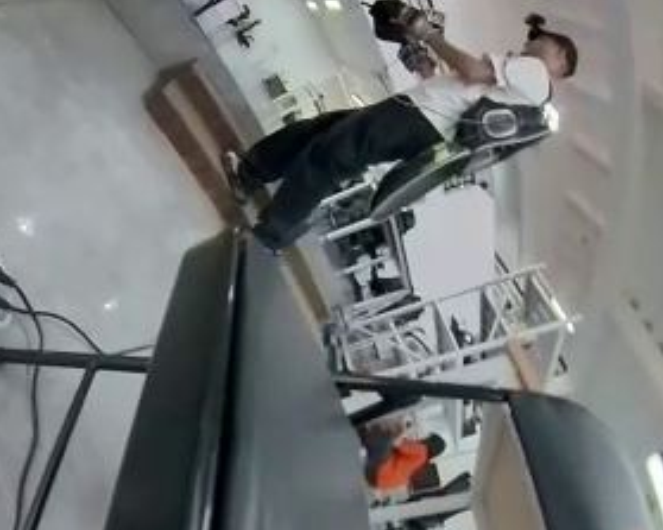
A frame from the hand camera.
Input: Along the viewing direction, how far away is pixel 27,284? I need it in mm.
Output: 457 mm
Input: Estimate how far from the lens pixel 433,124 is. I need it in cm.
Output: 156.5 cm
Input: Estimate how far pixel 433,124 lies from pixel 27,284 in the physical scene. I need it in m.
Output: 1.533 m
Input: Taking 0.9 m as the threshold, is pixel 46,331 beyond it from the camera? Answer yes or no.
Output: no
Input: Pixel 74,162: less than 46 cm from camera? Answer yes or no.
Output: no
